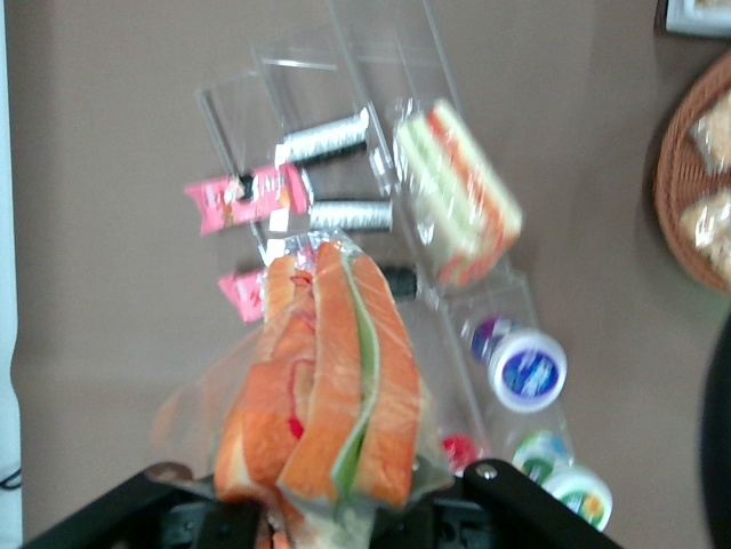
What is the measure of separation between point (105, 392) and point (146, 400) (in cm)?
5.4

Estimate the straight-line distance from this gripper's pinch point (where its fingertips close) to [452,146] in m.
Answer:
0.250

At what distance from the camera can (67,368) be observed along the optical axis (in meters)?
0.565

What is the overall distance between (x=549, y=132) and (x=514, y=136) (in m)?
0.043

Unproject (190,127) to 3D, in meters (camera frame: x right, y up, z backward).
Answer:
(-0.213, 0.174, -0.518)

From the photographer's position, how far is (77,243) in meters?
0.538

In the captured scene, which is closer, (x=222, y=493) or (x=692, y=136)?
(x=222, y=493)

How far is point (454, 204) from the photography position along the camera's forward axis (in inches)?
12.21

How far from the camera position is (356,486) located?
0.094m

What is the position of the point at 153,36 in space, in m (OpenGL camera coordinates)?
(-0.249, 0.275, -0.501)

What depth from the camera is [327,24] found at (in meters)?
0.501

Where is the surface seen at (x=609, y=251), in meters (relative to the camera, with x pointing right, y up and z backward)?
(0.300, 0.030, -0.550)

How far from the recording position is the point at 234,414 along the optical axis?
0.361 ft

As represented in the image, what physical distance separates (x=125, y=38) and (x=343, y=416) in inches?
22.51

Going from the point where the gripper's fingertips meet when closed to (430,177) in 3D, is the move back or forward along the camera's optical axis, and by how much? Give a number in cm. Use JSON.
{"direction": "forward", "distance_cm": 17.5}

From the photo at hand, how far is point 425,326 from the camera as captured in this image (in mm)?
553

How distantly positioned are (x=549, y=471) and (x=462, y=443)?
123mm

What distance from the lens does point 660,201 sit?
0.494 meters

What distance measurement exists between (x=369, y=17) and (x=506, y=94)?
0.596 ft

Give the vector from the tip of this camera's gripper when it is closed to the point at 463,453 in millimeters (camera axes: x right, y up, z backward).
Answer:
(107, -134, -307)

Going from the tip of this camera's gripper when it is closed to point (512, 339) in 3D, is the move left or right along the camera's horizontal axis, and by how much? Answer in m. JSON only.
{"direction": "right", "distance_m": 0.119}

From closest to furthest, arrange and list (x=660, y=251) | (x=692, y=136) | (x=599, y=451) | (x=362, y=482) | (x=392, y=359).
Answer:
(x=362, y=482) → (x=392, y=359) → (x=692, y=136) → (x=660, y=251) → (x=599, y=451)

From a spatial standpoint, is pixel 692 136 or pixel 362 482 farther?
pixel 692 136

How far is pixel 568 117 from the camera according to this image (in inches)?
20.55

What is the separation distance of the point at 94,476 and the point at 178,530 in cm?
65.2

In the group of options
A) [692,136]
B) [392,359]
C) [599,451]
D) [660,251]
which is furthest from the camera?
[599,451]

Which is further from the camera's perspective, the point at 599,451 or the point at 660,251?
the point at 599,451
